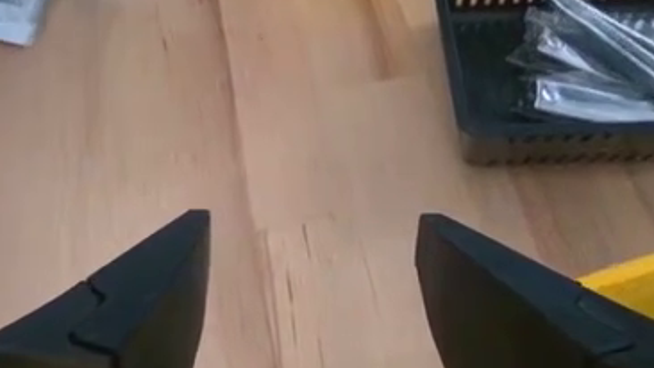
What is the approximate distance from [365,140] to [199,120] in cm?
7.9

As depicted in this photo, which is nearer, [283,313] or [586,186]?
[283,313]

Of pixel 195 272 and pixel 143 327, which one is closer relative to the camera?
pixel 143 327

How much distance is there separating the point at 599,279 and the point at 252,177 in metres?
0.14

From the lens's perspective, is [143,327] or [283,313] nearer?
[143,327]

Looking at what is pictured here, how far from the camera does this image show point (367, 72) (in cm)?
28.4

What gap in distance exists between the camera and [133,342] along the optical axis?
0.06 metres

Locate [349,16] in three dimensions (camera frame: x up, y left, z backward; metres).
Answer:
(0.087, -0.011, -0.299)

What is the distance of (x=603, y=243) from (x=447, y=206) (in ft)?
0.20

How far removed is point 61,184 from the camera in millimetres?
258

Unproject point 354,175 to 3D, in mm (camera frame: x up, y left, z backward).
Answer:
(4, -12, -261)

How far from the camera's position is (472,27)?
29.1 cm

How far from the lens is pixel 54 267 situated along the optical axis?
24.2cm

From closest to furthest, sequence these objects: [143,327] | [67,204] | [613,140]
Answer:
[143,327], [613,140], [67,204]

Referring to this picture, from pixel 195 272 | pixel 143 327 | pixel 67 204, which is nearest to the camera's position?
pixel 143 327

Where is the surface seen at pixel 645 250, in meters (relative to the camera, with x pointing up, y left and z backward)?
(-0.026, -0.127, -0.248)

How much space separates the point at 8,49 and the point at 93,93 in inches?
2.44

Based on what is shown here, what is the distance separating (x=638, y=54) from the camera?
0.26 metres

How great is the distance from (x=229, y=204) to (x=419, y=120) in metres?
0.10

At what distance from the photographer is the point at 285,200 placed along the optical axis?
25.6 centimetres

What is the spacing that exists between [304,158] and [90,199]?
99 millimetres

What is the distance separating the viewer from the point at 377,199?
257 millimetres

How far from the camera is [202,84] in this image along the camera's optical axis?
0.924 ft
